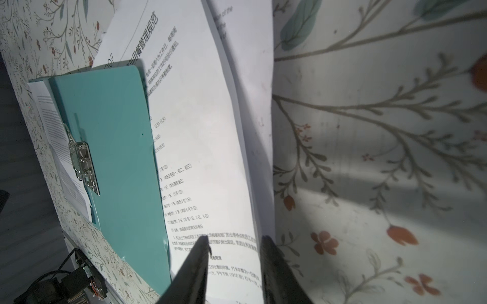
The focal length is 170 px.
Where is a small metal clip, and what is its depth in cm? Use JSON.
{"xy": [80, 154], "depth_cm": 31.7}
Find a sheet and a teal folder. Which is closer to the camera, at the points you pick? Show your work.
Sheet: pixel (159, 36), depth ~ 13.7 cm
Teal folder: pixel (100, 98), depth ~ 22.6 cm
Compare the depths: 13.7 < 22.6
Closer: sheet
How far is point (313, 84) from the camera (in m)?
0.093
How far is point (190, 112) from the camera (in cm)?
13.7
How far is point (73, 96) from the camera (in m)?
0.278
